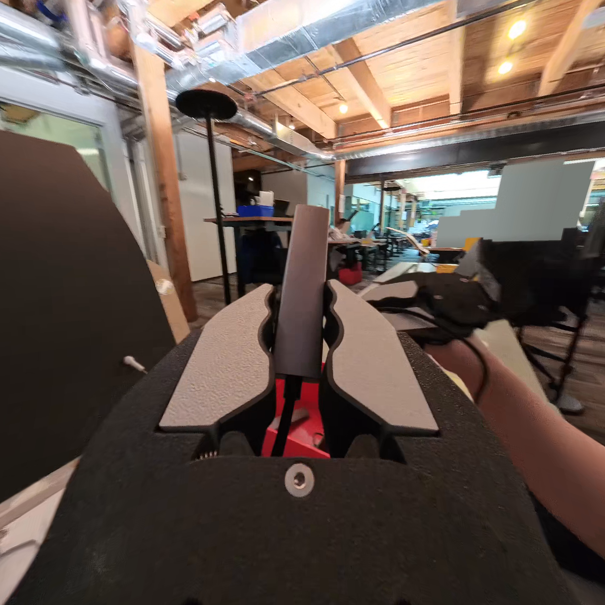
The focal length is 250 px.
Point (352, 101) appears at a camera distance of 4.9 metres.
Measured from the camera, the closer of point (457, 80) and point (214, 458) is point (214, 458).
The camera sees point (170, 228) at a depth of 2.8 metres.
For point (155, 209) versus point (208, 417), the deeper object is point (155, 209).
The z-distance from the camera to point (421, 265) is 2.4 metres.
